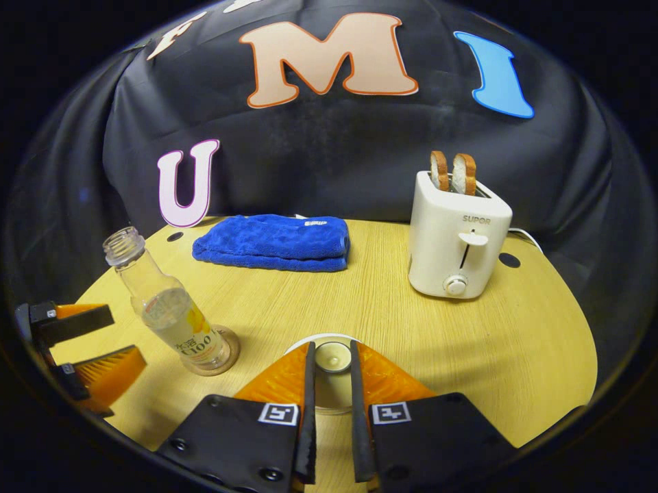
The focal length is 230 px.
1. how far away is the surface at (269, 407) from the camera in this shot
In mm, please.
63 mm
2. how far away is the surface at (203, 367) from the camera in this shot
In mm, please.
203 mm
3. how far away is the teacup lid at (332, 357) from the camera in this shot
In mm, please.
125 mm
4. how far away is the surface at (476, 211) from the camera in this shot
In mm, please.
211 mm
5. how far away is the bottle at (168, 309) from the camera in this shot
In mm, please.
156 mm
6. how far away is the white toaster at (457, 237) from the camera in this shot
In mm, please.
233 mm
